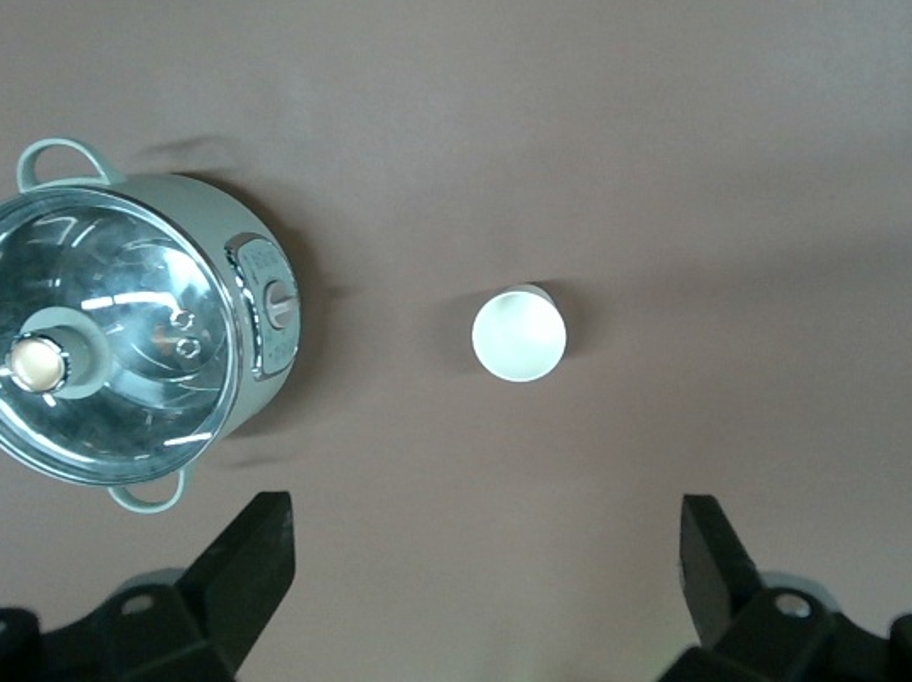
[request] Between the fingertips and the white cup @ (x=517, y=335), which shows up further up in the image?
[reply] The white cup @ (x=517, y=335).
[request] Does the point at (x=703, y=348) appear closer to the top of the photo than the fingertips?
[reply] Yes.
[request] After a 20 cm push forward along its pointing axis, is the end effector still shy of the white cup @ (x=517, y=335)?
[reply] Yes.
